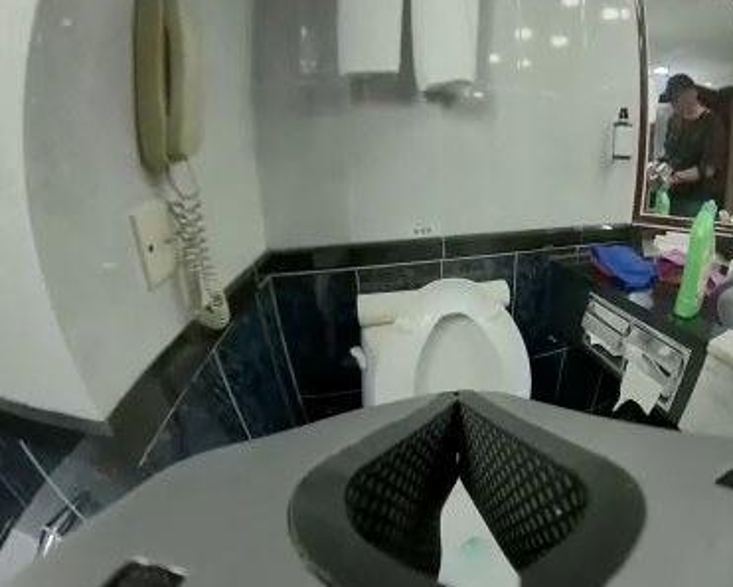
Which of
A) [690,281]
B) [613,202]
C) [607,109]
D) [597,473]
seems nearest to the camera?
[597,473]

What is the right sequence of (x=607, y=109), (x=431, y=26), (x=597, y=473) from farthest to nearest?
(x=607, y=109) > (x=431, y=26) > (x=597, y=473)

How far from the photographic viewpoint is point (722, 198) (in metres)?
0.486

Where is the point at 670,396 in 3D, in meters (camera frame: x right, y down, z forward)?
(0.592, 0.247, 0.402)

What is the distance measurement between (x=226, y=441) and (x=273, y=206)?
0.516 metres

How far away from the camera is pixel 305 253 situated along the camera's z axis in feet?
2.573

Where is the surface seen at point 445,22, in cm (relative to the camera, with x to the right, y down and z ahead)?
(13.3, -58.1, 47.1)

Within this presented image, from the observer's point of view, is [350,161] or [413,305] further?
[350,161]

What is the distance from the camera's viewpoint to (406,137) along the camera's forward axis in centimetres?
66.3

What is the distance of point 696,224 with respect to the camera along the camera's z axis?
0.320 m

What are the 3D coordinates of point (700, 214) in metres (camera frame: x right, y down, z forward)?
(0.602, -0.126, 0.314)

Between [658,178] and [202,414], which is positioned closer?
[202,414]

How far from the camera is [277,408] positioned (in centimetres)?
76.3

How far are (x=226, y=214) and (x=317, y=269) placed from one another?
11.37 inches

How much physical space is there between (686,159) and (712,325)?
0.661 metres

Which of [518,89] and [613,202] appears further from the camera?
[613,202]

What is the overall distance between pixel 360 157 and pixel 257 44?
0.377 m

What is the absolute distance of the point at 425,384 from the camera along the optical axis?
65.2cm

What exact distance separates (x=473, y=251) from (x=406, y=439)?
769mm

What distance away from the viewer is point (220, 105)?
1.621 feet

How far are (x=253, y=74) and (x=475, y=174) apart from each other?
0.605 meters

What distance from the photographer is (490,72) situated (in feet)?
1.919

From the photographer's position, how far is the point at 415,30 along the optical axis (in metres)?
0.510
